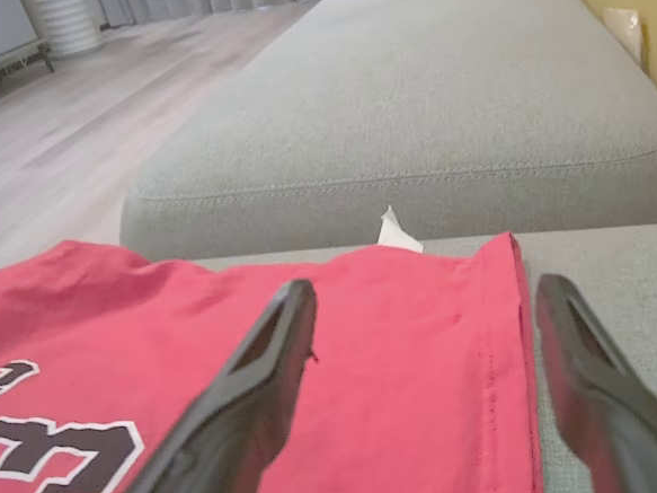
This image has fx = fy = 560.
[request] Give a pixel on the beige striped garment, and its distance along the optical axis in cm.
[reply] This photo doesn't show any beige striped garment.
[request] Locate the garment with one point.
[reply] (393, 432)
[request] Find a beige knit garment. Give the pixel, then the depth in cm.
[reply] I can't see the beige knit garment here.
